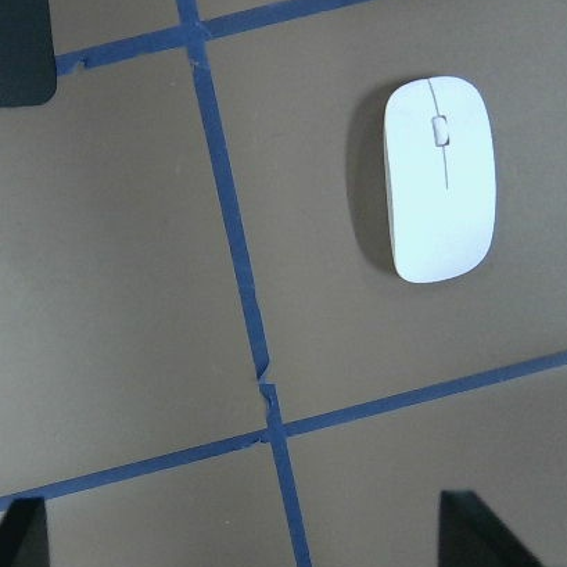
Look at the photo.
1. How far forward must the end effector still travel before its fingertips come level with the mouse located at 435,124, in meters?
Approximately 0.186 m.
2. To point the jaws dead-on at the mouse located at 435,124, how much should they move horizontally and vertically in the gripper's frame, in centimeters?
Right: 11.5 cm and up: 12.1 cm.
